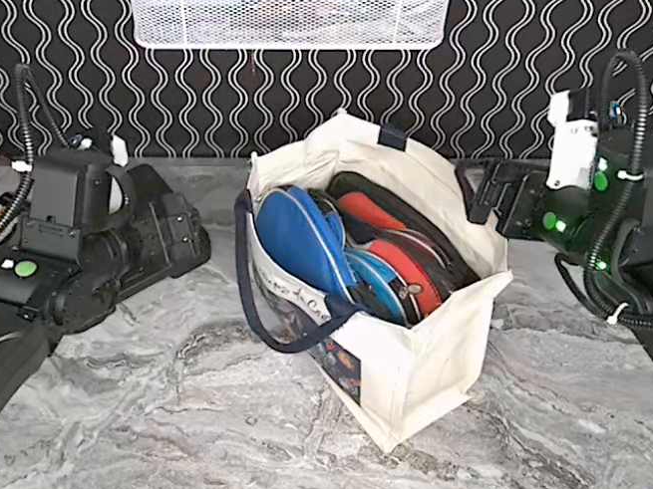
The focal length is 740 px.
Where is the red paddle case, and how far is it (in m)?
(424, 255), 0.883 m
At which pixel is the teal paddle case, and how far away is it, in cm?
(378, 293), 84.8 cm
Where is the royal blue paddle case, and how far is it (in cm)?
(296, 223), 85.9 cm
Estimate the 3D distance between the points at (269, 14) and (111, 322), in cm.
46.4
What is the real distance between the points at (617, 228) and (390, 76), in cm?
63.6
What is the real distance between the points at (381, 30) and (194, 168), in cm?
43.3
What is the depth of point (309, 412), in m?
0.955
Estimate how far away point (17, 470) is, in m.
0.902
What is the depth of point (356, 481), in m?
0.897
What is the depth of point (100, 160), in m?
0.630
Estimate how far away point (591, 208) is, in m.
0.595
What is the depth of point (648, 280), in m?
0.541
